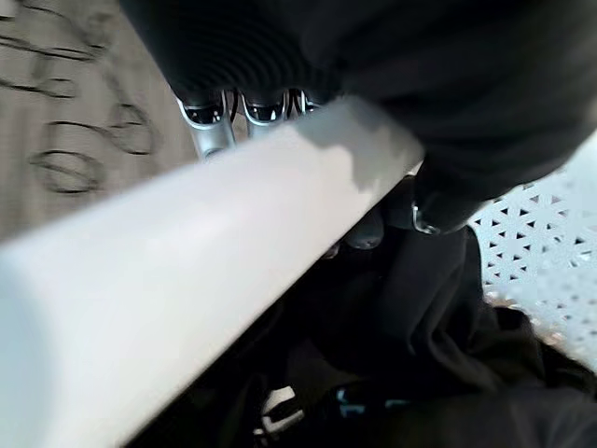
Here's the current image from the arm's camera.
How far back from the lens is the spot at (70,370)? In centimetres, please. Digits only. 4.4
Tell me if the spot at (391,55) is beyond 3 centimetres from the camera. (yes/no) Yes
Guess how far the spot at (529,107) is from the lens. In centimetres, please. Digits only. 4.9
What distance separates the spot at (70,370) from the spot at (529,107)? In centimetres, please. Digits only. 8.4
